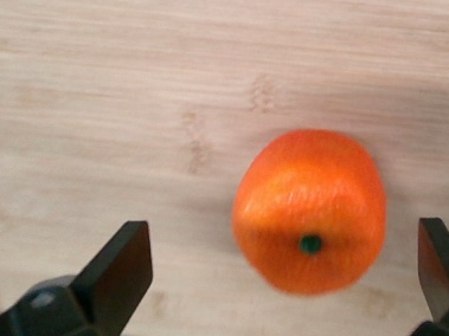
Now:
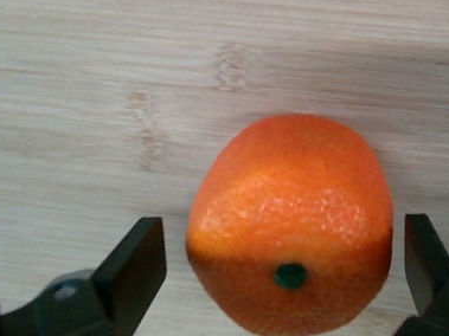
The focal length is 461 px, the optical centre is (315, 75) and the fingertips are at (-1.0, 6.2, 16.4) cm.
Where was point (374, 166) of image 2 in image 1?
[373, 168]
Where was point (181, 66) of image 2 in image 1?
[225, 92]
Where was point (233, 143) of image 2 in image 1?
[266, 150]
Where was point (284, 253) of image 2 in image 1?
[307, 227]
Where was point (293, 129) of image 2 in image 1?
[311, 139]
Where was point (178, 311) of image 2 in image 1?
[213, 291]
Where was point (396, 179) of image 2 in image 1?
[389, 181]
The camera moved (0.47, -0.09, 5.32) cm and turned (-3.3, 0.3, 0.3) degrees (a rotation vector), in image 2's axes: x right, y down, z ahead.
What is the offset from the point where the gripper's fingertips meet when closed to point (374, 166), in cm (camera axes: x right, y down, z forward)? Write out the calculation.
In image 1: (373, 168)
Lens distortion: small
Without the rotation = (373, 168) rotated by (3.3, -0.3, -0.3) degrees = (370, 140)
Shift in y = 140 - 166 = -26 px
Pixels from centre = 140 - 75 = 65 px
Depth = (focal length * move down - pixels from centre * move ahead) / shift = (461 * (-0.09) - 65 * 5.32) / (-26) = (-41.49 - 345.8) / (-26) = -387.29 / (-26) = 14.9 cm
Right of the camera = (x - centre x) * depth / focal length = (374 - 315) * 14.9 / 461 = 1.9 cm
Down from the camera = (y - centre y) * depth / focal length = (166 - 75) * 14.9 / 461 = 2.9 cm
Offset = (right, down, depth) - fingertips = (1.9, 2.9, 14.9) - (-1.0, 6.2, 16.4) = (2.9, -3.3, -1.5) cm
Would closing now pinch that exact spot? no
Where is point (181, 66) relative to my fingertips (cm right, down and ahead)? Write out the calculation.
In image 1: (225, 92)
Lens distortion: small
Without the rotation = (225, 92) rotated by (3.3, -0.3, -0.3) degrees = (223, 66)
Shift in x = 223 - 181 = 42 px
Pixels from centre = 223 - 315 = -92 px
Depth = (focal length * move right - pixels from centre * move ahead) / shift = (461 * 0.47 - (-92) * 5.32) / 42 = (216.67 - (-489.44)) / 42 = 706.11 / 42 = 16.8 cm
Right of the camera = (x - centre x) * depth / focal length = (181 - 315) * 16.8 / 461 = -4.9 cm
Down from the camera = (y - centre y) * depth / focal length = (66 - 75) * 16.8 / 461 = -0.3 cm
Offset = (right, down, depth) - fingertips = (-4.9, -0.3, 16.8) - (-1.0, 6.2, 16.4) = (-3.9, -6.5, 0.4) cm
Would closing now pinch that exact spot? no
